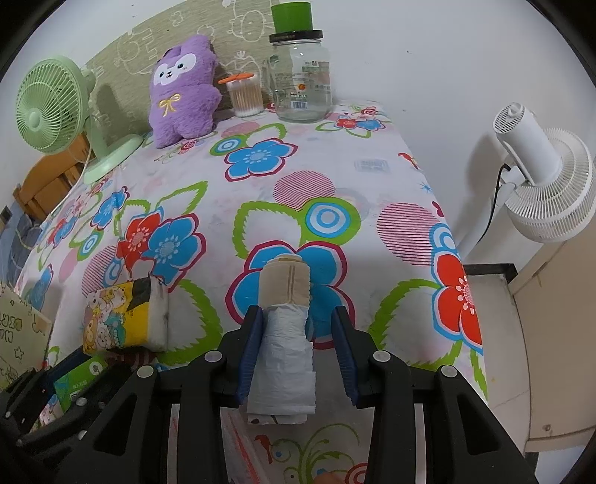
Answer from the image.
Operator: How much distance separates the camera from the spot at (x=421, y=312)? Measure in centimeters.
Robot: 12.1 cm
Operator: Guess how far the spot at (x=461, y=282) is from the lens. Measure in centimeters.
Robot: 12.7 cm
Operator: I'd like the distance from the camera to the spot at (x=162, y=249). Measure in centimeters.
Robot: 17.3 cm
